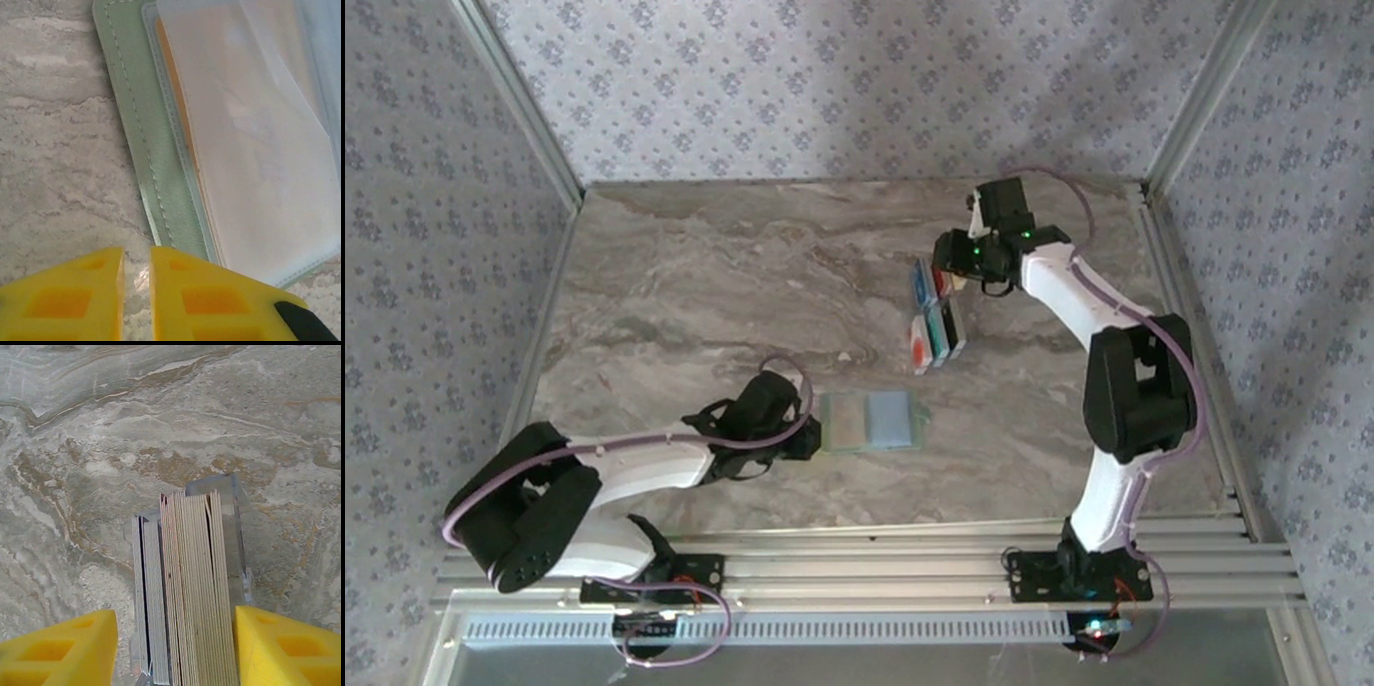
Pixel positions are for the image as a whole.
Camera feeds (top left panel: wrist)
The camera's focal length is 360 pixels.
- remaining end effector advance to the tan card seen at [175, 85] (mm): 40
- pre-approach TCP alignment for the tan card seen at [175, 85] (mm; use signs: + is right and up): (+12, +36)
